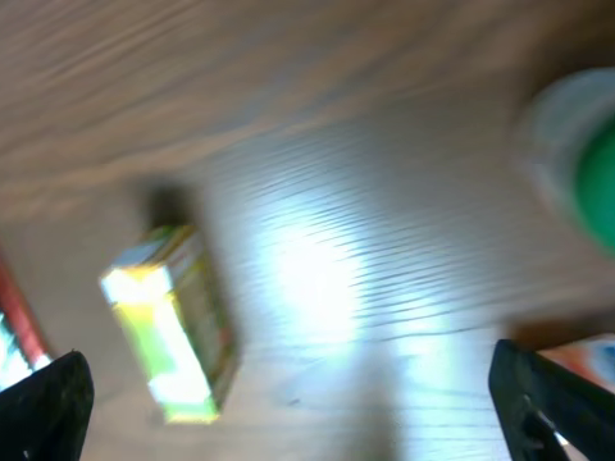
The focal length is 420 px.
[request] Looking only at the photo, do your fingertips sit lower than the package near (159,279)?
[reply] yes
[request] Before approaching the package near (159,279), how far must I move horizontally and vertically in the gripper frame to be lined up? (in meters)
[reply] left 0.074 meters, down 0.060 meters
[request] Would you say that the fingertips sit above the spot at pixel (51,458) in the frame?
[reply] yes
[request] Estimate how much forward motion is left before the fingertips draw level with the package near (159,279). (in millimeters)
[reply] about 142 millimeters
